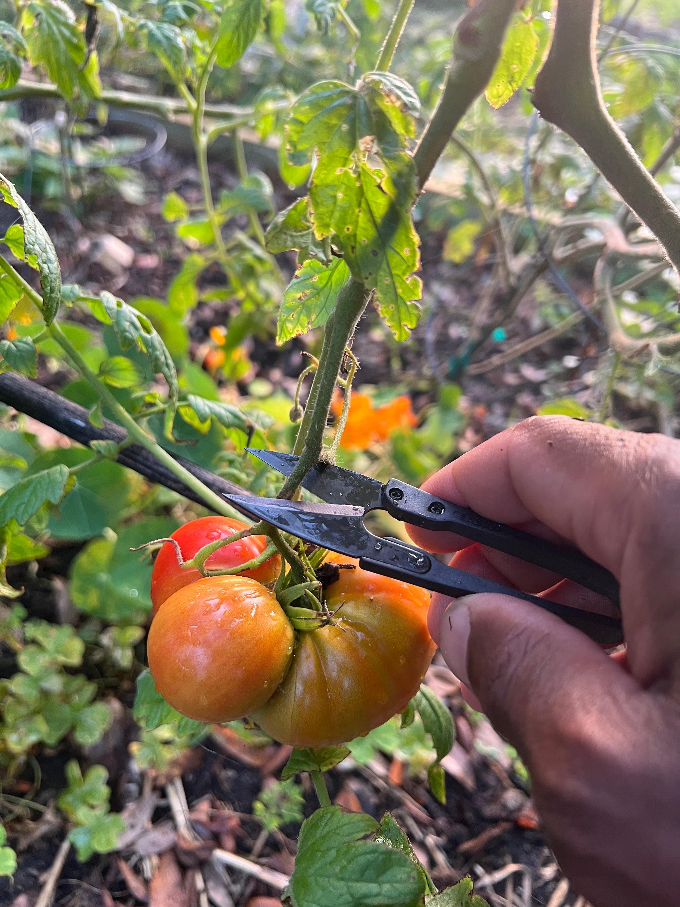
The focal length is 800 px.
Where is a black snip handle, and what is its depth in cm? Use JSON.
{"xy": [471, 584], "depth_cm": 19.5}
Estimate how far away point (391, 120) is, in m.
0.152
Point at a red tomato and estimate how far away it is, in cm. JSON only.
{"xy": [352, 663], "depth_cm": 18.7}
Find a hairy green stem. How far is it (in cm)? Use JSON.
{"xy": [328, 377], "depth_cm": 17.6}
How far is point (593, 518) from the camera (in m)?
0.184
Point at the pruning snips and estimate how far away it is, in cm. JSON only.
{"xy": [412, 559], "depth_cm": 19.3}
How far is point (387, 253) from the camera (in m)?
0.156
